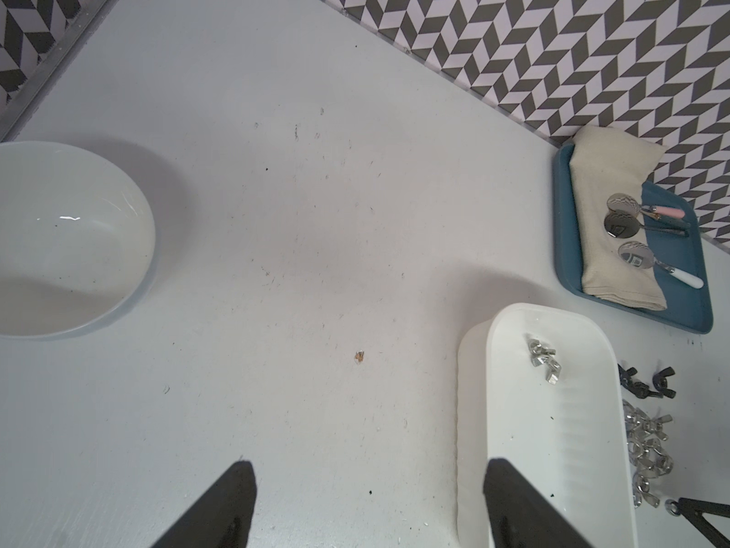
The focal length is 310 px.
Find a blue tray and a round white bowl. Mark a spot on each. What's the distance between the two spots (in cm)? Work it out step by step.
Blue tray: pixel (686, 314), depth ≈ 47.1 cm
Round white bowl: pixel (26, 234), depth ≈ 24.1 cm
Offset across the image ≈ 78.1 cm
Depth offset = 47.1 - 24.1 = 23.0 cm
Distance = sqrt(offset across the image^2 + depth offset^2) = sqrt(78.1^2 + 23.0^2) = 81.4 cm
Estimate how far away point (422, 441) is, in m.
0.31
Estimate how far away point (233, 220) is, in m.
0.30
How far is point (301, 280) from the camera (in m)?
0.31
